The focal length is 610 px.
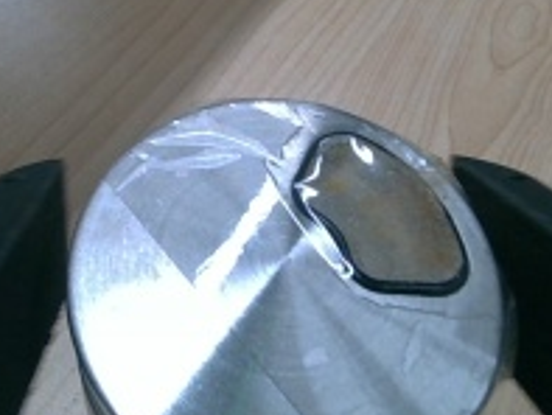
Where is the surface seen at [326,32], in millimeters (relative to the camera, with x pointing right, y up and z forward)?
(25, 90, 313)

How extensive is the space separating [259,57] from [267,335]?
240 millimetres

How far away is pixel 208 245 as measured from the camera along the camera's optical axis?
82 millimetres

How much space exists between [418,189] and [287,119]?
0.02 meters

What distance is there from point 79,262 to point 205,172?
0.02 m

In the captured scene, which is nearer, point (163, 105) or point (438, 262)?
point (438, 262)

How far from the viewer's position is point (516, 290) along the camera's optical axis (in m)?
0.09

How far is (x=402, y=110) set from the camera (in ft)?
0.95

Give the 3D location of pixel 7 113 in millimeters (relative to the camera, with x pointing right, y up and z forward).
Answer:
(-127, 44, 270)

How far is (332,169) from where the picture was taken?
0.297 ft

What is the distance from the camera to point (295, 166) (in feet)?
0.30

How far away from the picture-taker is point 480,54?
314 mm

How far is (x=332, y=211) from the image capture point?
8.7 cm

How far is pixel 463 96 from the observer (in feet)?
0.98

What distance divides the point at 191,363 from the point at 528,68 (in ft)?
0.94

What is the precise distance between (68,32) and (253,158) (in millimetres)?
248

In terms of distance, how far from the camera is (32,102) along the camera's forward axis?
27.5 cm

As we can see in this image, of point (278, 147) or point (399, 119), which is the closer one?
point (278, 147)

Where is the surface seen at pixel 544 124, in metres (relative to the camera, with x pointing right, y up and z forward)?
(0.121, 0.038, 0.294)

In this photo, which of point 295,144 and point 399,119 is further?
point 399,119
